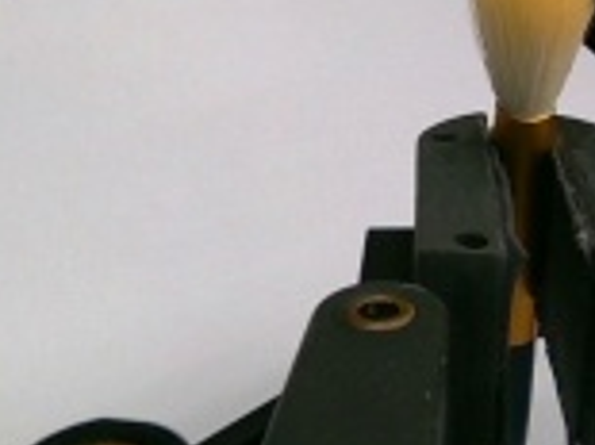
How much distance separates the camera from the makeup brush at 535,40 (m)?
0.095m
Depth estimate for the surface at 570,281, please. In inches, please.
3.4in
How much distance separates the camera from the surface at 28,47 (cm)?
36.0cm
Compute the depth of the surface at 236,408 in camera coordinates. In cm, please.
27.3cm
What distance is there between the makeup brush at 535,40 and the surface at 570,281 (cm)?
2.9cm
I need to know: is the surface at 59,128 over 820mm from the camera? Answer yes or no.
no
